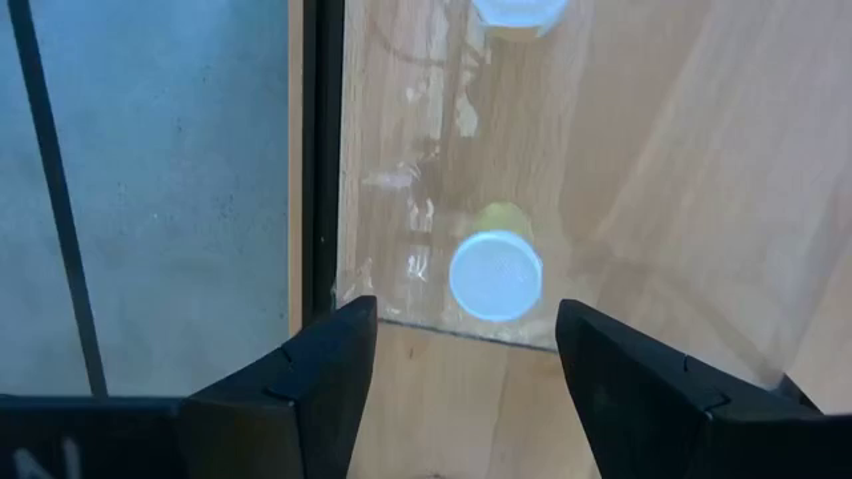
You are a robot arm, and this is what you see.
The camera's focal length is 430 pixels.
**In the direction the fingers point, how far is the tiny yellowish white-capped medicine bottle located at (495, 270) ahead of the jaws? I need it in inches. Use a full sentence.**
Depth-wise, along the approach, the tiny yellowish white-capped medicine bottle located at (495, 270) lies in front of the fingers by 0.5 in.

